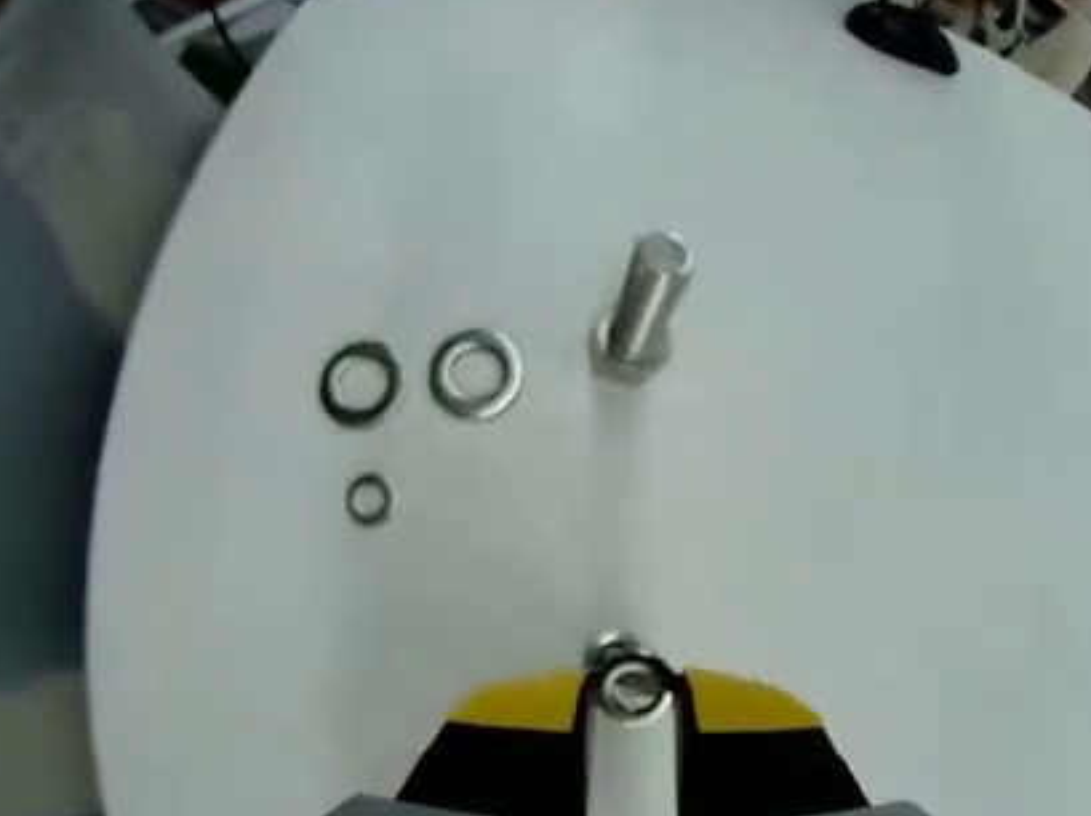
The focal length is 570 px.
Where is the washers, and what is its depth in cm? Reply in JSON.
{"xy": [476, 374], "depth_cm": 20.9}
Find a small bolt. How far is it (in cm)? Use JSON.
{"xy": [628, 686], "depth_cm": 12.1}
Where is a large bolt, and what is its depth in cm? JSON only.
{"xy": [646, 300], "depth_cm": 17.3}
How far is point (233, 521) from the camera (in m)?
0.176
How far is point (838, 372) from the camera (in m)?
0.235
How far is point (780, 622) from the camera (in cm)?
19.8
